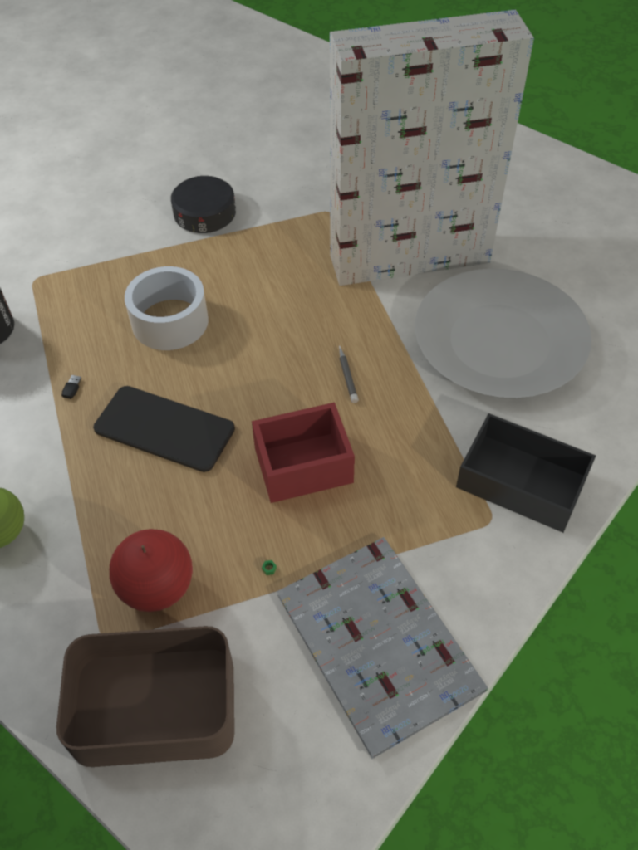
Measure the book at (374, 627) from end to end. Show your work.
True size ≈ 17.9 cm
Opposite edges: (336, 561), (430, 724)
Size in pixels = √((430 - 336)² + (724 - 561)²) = 188 px
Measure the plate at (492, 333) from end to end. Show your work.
True size ≈ 20.4 cm
Opposite edges: (415, 333), (590, 333)
Size in pixels = 590 - 415 = 175 px
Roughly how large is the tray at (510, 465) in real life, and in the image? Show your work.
True size ≈ 12.2 cm
Opposite edges: (470, 448), (579, 494)
Size in pixels = √((579 - 470)² + (494 - 448)²) = 118 px
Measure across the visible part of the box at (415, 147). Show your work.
True size ≈ 20.5 cm
Opposite edges: (330, 147), (512, 147)
Size in pixels = 512 - 330 = 182 px
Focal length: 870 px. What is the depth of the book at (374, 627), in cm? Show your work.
Distance from the camera = focal length · true size / size in pixels = 870 · 17.9 / 188 = 82.8 cm
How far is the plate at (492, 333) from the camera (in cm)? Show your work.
Distance from the camera = focal length · true size / size in pixels = 870 · 20.4 / 175 = 101.4 cm
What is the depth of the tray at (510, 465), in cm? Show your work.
Distance from the camera = focal length · true size / size in pixels = 870 · 12.2 / 118 = 89.9 cm
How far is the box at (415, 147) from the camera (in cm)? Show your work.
Distance from the camera = focal length · true size / size in pixels = 870 · 20.5 / 182 = 98.0 cm
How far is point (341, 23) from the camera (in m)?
2.944
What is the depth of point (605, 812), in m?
1.455
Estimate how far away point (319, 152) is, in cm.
127.2
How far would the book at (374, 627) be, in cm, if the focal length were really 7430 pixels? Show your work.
Distance from the camera = focal length · true size / size in pixels = 7430 · 17.9 / 188 = 707.4 cm
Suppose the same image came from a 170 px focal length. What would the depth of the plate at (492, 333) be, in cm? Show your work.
Distance from the camera = focal length · true size / size in pixels = 170 · 20.4 / 175 = 19.8 cm
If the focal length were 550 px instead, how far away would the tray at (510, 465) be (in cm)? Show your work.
Distance from the camera = focal length · true size / size in pixels = 550 · 12.2 / 118 = 56.9 cm
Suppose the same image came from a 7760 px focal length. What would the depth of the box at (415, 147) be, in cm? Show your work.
Distance from the camera = focal length · true size / size in pixels = 7760 · 20.5 / 182 = 874.1 cm
